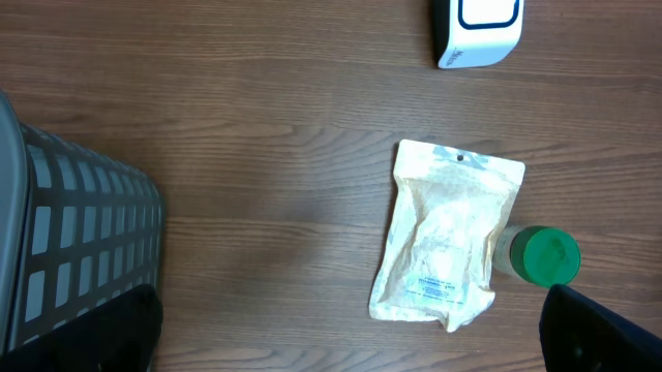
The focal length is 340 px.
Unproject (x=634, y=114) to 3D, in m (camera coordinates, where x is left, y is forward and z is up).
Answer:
(-0.421, 0.463, 0.101)

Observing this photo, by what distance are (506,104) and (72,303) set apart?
19.79 inches

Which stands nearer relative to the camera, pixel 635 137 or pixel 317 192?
pixel 317 192

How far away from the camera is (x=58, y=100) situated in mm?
414

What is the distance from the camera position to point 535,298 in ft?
1.459

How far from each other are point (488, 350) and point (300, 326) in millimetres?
250

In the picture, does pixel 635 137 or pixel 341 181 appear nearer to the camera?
pixel 341 181

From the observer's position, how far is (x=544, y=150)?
0.453 meters

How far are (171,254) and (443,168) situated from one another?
0.357 m

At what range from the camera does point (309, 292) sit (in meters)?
0.425

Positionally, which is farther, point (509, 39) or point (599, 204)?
point (599, 204)

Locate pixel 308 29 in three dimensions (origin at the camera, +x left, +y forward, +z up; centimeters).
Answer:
(3.1, 43.8, 20.6)

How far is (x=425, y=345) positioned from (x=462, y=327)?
55 mm

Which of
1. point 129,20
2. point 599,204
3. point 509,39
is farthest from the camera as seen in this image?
point 599,204

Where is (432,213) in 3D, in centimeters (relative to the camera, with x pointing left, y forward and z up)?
(-12.3, 41.3, -3.3)

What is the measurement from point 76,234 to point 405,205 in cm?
32.9

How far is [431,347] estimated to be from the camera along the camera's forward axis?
0.433 m

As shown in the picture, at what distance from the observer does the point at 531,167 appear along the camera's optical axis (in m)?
0.451

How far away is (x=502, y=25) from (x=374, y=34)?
0.152 metres

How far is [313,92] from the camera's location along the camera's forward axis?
0.435 metres

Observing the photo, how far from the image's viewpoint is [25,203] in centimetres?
15.1

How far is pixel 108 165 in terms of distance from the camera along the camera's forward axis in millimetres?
275

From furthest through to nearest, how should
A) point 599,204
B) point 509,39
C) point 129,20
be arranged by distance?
point 599,204 > point 129,20 > point 509,39
